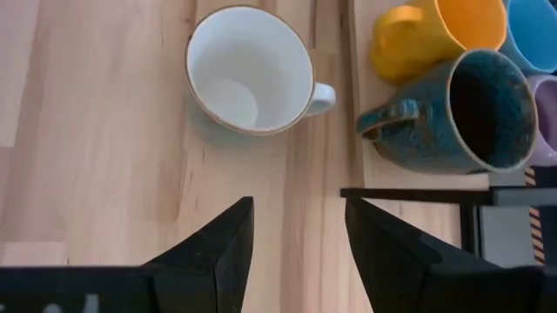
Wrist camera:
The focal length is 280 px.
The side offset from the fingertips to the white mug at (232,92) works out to 5.9 cm left.
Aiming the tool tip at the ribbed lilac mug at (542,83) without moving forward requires 23.8 cm right and 3.0 cm up.
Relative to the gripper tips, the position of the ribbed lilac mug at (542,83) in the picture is higher.
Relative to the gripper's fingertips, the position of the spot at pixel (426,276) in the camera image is lower.
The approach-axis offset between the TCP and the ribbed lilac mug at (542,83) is 17.4 cm.
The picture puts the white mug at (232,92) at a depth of 31.4 cm.
